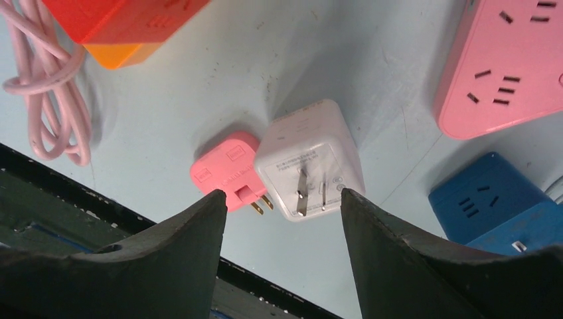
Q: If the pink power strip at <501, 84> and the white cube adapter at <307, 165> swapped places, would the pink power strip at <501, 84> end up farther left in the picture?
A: Yes
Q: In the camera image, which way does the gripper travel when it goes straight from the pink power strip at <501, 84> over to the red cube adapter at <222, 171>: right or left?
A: Left
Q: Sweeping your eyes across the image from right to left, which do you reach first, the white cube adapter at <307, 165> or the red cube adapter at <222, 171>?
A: The white cube adapter
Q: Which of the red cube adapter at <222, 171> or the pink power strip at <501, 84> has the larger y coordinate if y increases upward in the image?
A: The pink power strip
